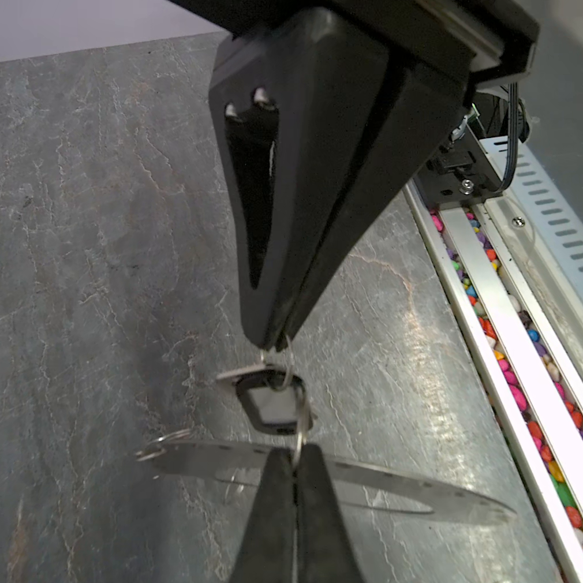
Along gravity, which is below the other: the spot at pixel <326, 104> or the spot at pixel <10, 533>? the spot at pixel <10, 533>
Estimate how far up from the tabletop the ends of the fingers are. 6 inches
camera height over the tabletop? 11 inches
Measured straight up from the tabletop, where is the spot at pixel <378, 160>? 8 inches
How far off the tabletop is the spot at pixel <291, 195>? 8 inches
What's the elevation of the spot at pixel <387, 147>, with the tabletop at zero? 8 inches
